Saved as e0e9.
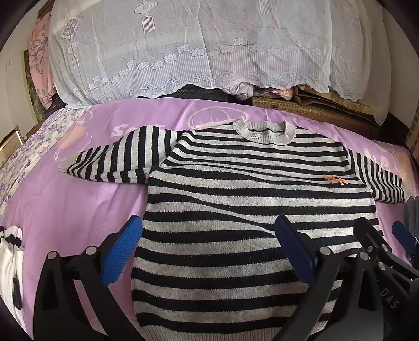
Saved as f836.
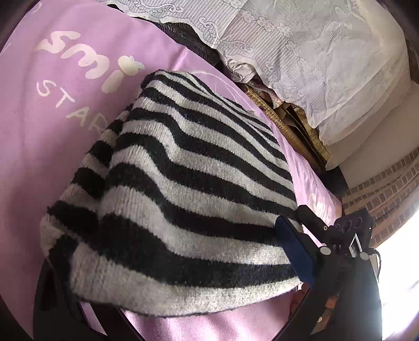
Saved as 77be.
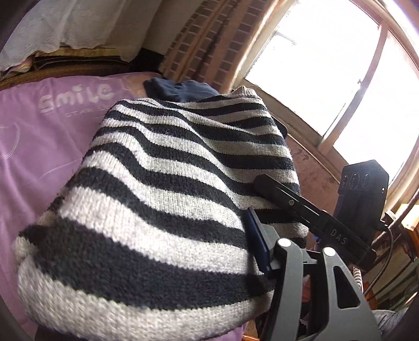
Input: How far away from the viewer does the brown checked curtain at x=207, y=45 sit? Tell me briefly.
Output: Around 448 millimeters.
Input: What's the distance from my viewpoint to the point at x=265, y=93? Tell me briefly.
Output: Estimated at 645 millimeters.
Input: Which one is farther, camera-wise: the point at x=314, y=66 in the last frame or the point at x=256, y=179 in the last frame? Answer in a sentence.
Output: The point at x=314, y=66 in the last frame sits farther back.
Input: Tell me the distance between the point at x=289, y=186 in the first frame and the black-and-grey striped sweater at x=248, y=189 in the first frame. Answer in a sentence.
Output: The distance is about 68 millimeters.
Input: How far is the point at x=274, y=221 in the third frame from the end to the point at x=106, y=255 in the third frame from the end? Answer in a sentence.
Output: It comes to 206 millimeters.
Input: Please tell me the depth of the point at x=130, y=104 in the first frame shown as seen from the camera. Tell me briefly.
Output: Looks like 533 millimeters.
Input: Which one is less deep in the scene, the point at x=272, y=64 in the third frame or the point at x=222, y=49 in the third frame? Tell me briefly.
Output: The point at x=222, y=49 in the third frame, I think.
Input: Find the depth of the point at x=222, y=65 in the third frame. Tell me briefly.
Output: 475 millimeters.
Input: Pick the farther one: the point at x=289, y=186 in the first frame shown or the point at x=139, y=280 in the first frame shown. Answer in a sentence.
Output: It's the point at x=289, y=186 in the first frame shown.
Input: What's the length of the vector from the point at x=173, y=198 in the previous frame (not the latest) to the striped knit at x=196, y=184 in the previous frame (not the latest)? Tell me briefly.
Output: Straight line: 18 millimeters.
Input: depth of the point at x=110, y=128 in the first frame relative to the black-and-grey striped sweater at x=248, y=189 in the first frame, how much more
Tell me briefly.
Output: by 172 millimeters
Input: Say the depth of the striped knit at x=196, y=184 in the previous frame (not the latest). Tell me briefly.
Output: Estimated at 97 millimeters.
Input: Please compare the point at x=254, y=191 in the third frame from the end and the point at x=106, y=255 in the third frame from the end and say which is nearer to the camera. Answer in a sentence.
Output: That would be the point at x=106, y=255 in the third frame from the end.
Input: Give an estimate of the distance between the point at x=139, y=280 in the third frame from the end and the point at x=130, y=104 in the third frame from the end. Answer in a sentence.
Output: It's about 589 millimeters.
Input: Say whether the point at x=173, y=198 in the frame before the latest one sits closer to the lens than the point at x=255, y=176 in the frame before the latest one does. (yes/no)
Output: Yes.
